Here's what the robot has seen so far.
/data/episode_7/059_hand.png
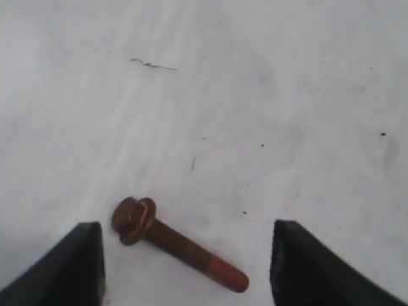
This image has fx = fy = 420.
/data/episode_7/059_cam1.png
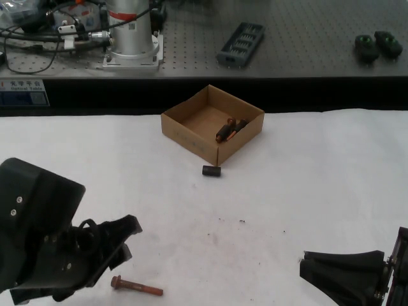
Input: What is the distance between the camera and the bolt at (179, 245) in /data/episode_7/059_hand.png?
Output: 18.2 cm.
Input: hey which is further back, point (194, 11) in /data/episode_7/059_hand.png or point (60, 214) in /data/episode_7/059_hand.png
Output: Point (194, 11) in /data/episode_7/059_hand.png.
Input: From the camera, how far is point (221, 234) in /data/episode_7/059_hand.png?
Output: 19.9 cm.
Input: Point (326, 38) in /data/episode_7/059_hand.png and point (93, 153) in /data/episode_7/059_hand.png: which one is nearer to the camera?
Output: Point (93, 153) in /data/episode_7/059_hand.png.
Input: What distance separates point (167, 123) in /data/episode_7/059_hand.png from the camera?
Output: 18.4 cm.
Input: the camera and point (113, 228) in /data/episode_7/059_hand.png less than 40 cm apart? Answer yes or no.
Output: Yes.
